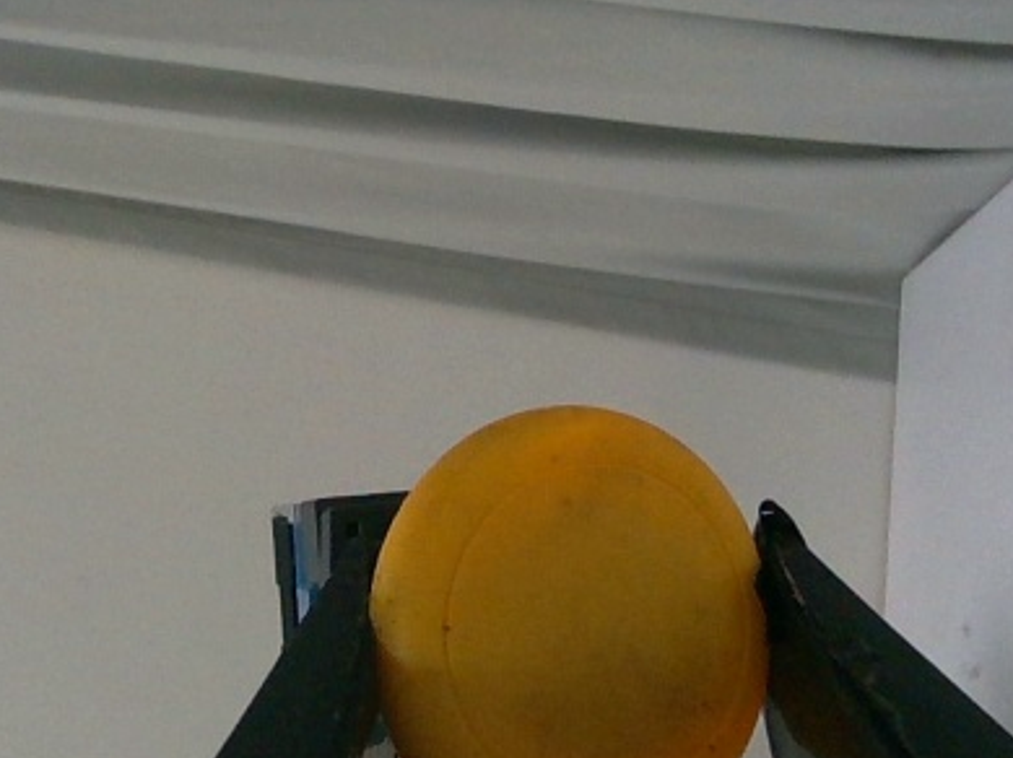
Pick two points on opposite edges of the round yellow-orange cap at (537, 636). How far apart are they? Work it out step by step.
Actual size ~ 3.3 cm
Endpoints: (381, 652), (761, 615)
Size in pixels = sqrt((761 - 381)**2 + (652 - 615)**2) = 382 px
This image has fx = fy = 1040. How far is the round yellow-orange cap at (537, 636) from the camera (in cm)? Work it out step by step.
Distance from the camera = focal length * actual size / size in pixels = 1040 * 3.3 / 382 = 9.0 cm
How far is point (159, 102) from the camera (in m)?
0.726
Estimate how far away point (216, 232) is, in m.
0.916
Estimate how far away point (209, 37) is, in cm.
63.6
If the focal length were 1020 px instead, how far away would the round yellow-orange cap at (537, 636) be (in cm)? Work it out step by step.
Distance from the camera = focal length * actual size / size in pixels = 1020 * 3.3 / 382 = 8.8 cm
